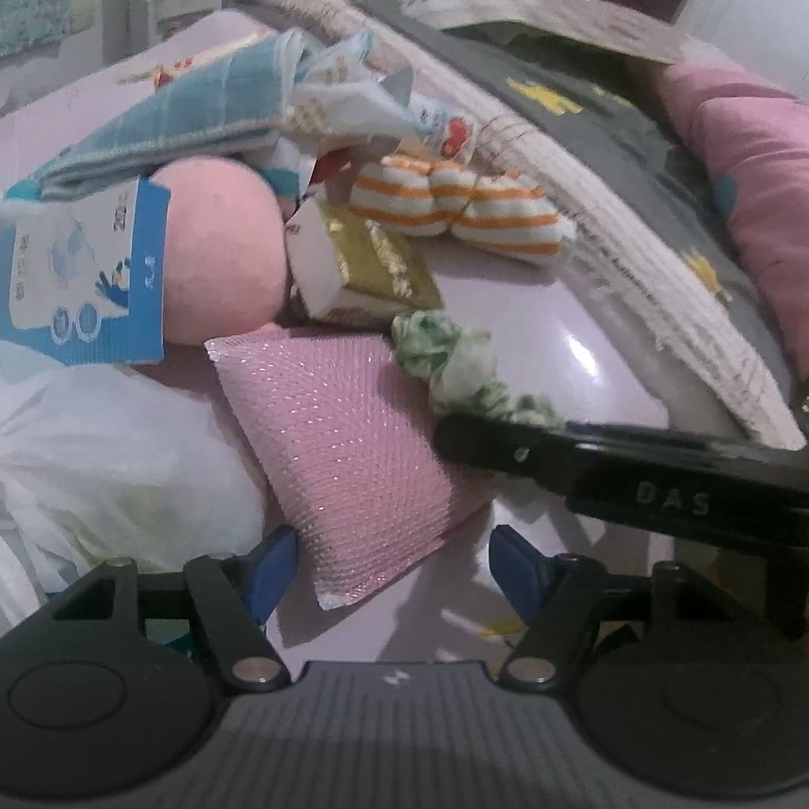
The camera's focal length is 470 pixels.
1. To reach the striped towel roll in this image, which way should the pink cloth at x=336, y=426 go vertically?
up
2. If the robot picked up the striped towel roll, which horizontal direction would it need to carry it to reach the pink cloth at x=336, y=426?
left
